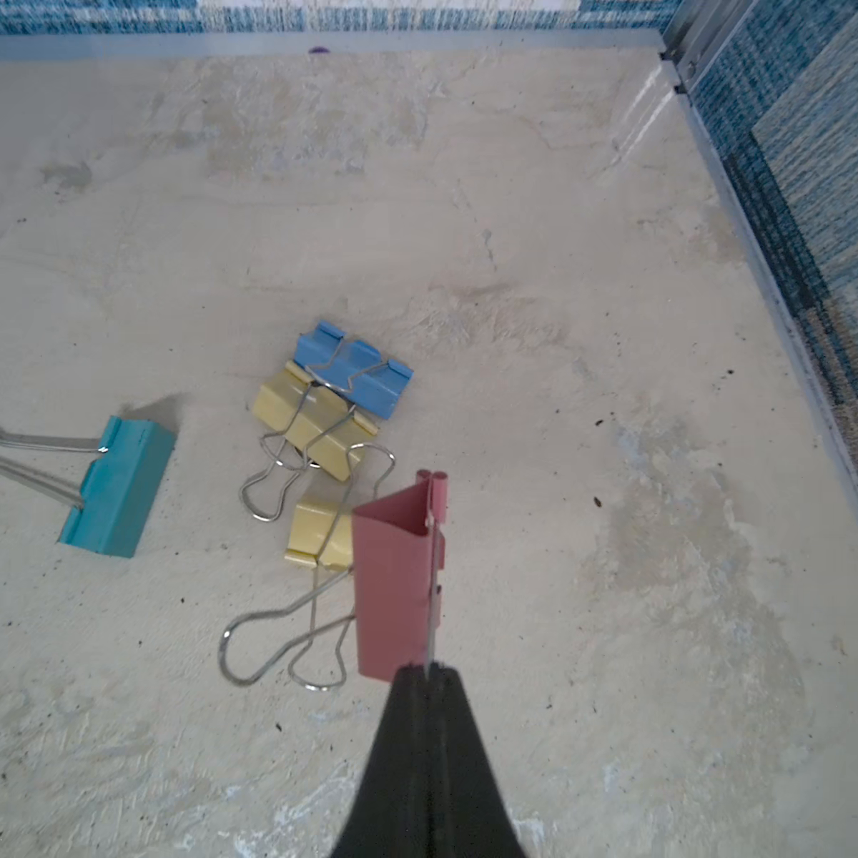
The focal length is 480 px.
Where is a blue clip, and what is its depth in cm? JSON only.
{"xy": [350, 367], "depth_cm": 22.2}
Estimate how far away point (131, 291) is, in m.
0.230
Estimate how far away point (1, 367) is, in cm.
21.1
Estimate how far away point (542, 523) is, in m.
0.236
